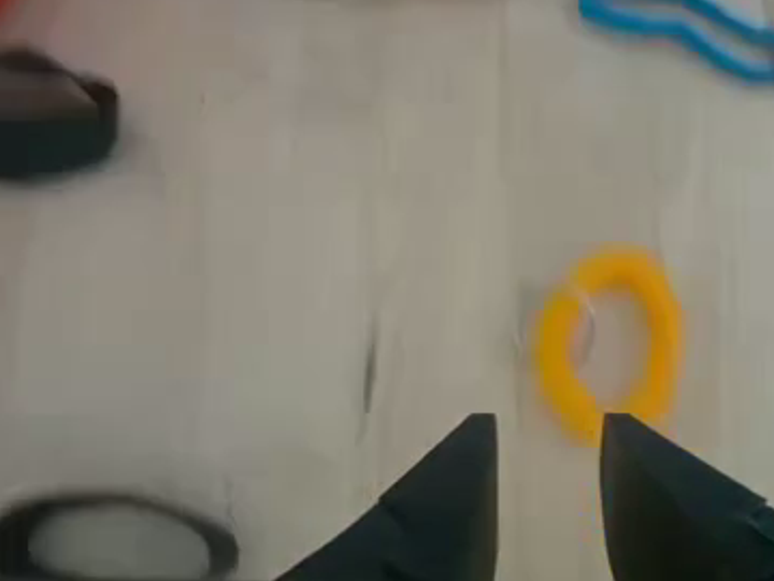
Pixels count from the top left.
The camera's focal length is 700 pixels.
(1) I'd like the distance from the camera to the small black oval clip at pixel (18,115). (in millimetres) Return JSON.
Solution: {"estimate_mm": 186}
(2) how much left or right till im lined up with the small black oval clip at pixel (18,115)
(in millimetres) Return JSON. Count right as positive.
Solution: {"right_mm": -135}
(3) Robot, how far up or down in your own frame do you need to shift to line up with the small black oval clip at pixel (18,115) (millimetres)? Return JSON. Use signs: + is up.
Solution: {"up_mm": 45}
